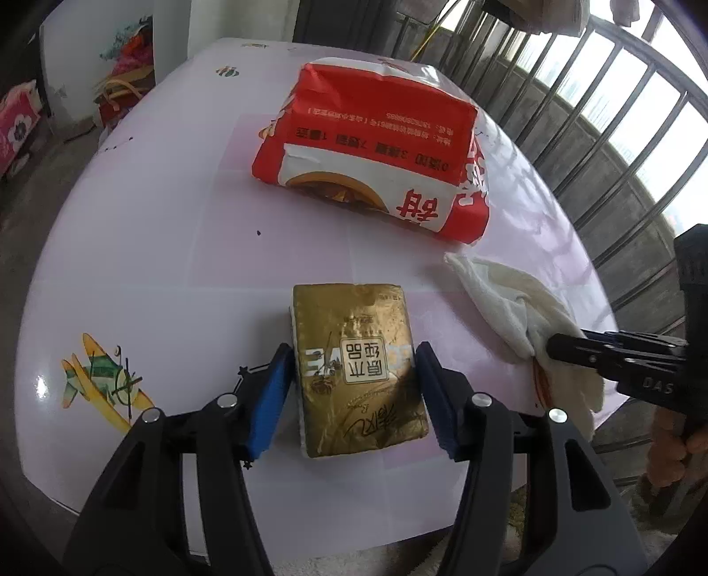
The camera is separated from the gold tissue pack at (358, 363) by 4.1 inches.
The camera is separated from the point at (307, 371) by 4.0 inches.
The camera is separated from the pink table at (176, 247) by 5.4 inches.
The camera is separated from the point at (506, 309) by 6.1 inches.
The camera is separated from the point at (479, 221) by 6.3 inches.
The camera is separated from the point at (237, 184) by 6.8 inches.
